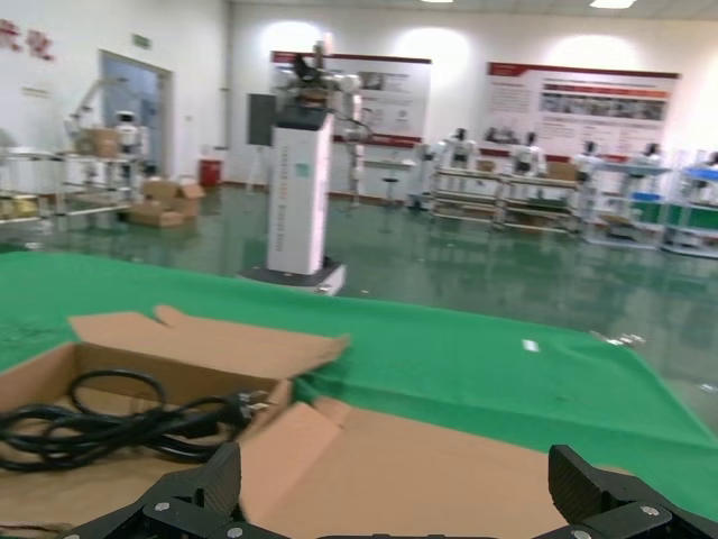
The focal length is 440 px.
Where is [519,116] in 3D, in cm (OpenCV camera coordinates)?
(216.0, -212.3, 595.7)

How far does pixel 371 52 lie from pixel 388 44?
0.829 feet

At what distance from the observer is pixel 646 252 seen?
16.597ft

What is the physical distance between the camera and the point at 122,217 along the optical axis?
190.41 inches

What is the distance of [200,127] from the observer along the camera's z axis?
256.50 inches

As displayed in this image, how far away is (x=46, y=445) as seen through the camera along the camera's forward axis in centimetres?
36.1

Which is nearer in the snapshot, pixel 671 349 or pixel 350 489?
pixel 350 489

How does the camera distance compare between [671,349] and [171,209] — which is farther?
[171,209]

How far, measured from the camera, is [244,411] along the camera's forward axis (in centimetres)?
39.2

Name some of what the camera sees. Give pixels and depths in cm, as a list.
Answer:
- brown lid (449,471): 39.1 cm

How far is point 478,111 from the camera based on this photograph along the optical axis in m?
6.07

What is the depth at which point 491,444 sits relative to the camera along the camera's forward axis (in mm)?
438

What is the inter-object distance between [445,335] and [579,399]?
21.5 cm

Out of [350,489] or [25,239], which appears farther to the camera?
[25,239]

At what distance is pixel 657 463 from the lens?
43.4cm

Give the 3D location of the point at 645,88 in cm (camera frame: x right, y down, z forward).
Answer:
(364.2, -235.6, 556.7)

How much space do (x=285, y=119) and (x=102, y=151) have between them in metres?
3.11

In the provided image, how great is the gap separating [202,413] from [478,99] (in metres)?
6.40
